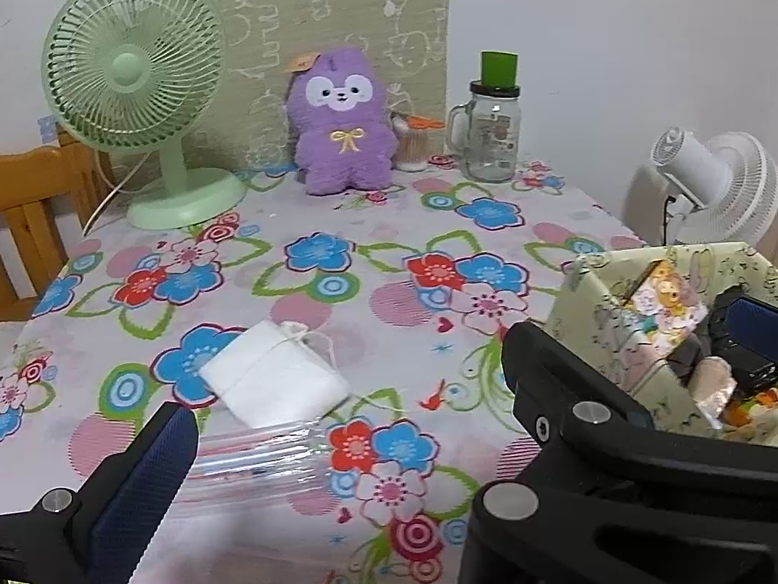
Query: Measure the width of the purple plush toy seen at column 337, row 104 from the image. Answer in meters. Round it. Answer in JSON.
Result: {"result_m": 0.13}
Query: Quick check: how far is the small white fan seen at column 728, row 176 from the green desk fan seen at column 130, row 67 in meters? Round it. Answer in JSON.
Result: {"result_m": 0.96}
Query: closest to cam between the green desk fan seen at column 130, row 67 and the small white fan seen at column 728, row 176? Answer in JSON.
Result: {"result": "green desk fan"}
